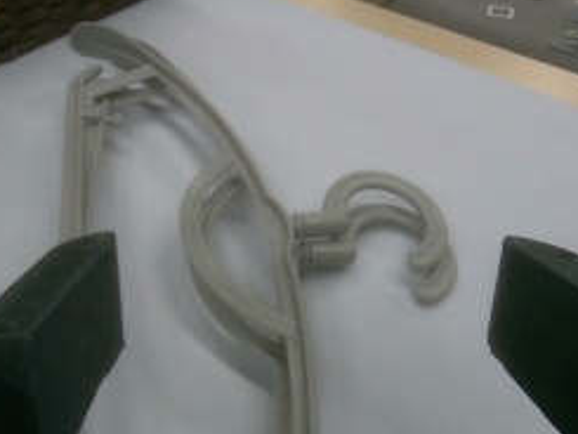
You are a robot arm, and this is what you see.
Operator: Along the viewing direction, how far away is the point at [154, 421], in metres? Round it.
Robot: Depth: 0.20 metres.
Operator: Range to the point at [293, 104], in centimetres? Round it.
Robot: 36 centimetres from the camera.
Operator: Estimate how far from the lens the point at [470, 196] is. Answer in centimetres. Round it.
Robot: I'd say 31 centimetres.
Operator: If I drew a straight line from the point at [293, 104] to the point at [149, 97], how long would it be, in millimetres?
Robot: Straight line: 99 millimetres.
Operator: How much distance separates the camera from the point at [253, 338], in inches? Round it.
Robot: Around 8 inches.
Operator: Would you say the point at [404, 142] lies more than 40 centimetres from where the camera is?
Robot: no
